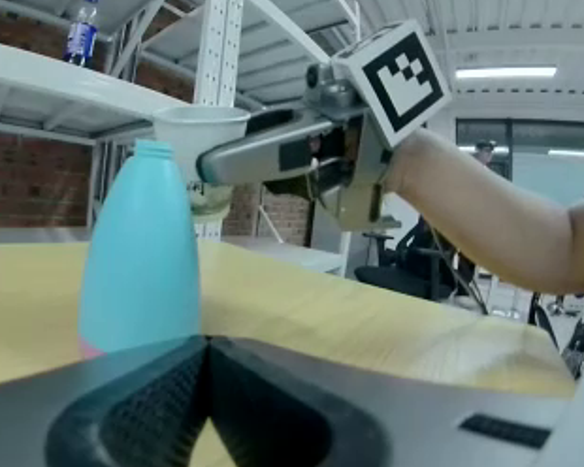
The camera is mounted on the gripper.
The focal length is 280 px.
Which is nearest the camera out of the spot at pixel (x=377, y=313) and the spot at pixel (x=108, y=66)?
The spot at pixel (x=377, y=313)
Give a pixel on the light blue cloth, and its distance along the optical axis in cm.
Not in this picture
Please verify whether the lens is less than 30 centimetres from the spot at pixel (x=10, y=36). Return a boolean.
False
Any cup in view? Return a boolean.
True
